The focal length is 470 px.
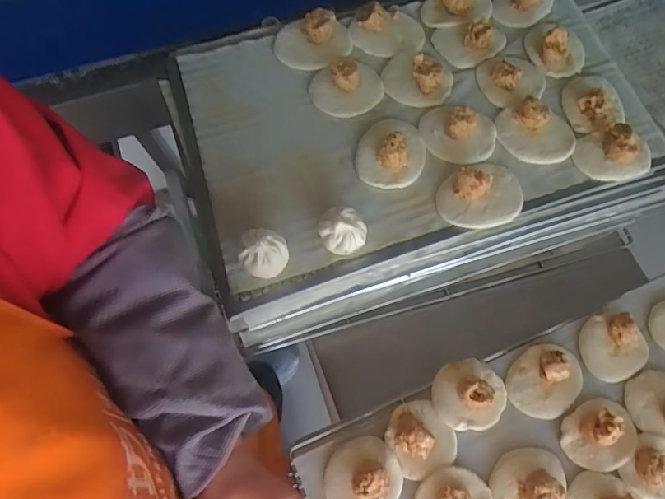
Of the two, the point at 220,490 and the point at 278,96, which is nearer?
the point at 220,490

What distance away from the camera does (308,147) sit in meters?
0.657

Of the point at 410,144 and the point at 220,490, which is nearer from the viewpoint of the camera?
the point at 220,490

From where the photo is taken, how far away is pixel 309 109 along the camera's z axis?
66.9 cm

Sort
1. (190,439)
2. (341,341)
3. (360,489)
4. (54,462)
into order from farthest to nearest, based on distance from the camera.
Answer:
(341,341) > (360,489) > (190,439) > (54,462)

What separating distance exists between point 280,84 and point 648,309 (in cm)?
59.9

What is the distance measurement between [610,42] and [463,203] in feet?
2.339

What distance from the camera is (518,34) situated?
658 millimetres

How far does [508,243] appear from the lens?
22.91 inches

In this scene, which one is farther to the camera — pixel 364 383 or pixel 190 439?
pixel 364 383

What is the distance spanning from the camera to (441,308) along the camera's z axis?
65.6 cm

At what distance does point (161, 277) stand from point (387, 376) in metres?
0.380

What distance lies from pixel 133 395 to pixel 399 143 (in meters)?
0.392

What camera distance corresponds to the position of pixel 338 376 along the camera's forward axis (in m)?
0.674

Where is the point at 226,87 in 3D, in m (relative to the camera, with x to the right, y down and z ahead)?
(-0.141, -0.228, 0.719)

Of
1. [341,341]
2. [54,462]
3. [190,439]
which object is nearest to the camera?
[54,462]

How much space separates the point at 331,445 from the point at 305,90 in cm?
47.7

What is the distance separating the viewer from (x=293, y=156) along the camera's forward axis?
65.3 centimetres

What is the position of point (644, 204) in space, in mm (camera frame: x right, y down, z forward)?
(428, -63, 581)

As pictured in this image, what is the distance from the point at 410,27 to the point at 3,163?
1.887ft

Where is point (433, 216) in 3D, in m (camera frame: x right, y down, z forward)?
(0.128, -0.041, 0.566)

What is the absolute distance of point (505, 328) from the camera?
2.118ft

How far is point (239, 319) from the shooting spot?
559 mm
